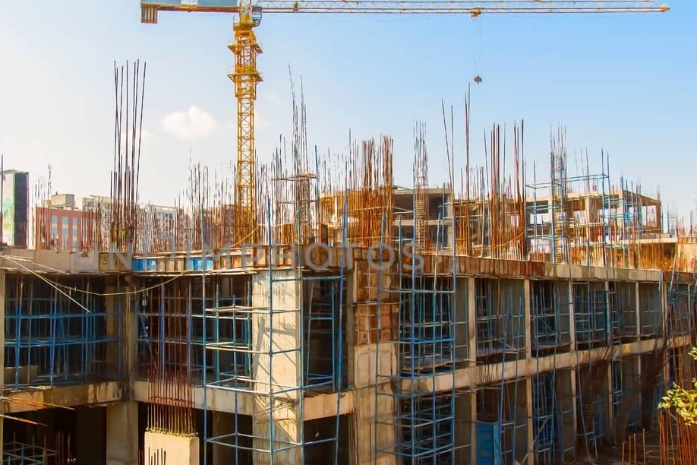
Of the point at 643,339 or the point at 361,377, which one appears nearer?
the point at 361,377

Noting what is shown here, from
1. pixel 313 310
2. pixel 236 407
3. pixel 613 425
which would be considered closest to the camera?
pixel 236 407

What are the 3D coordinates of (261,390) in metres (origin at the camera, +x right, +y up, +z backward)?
(-1.31, -2.38, -11.11)

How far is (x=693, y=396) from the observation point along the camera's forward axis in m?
6.90

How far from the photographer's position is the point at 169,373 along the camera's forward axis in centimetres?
1210

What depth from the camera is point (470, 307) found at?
49.4 feet

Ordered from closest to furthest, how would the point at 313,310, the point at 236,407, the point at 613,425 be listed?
the point at 236,407
the point at 313,310
the point at 613,425

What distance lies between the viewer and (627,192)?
28.4 meters

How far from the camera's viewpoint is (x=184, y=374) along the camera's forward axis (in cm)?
1224

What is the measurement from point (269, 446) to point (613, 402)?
13435 millimetres

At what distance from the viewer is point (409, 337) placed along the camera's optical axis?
14.6 m

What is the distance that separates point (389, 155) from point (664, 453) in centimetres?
778

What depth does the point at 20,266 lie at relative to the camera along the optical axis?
1125 centimetres

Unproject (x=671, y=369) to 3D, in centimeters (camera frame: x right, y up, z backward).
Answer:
(949, -411, -2369)

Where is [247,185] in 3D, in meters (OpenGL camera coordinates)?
(-4.63, 2.15, -33.79)

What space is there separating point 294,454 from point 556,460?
9753 mm

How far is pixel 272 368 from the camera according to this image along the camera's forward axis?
439 inches

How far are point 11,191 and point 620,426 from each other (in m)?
16.7

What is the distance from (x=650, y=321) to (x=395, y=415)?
575 inches

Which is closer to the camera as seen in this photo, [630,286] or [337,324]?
[337,324]

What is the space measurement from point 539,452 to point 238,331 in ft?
26.9

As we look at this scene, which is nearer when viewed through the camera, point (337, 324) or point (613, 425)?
point (337, 324)

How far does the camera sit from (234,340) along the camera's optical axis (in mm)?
11595
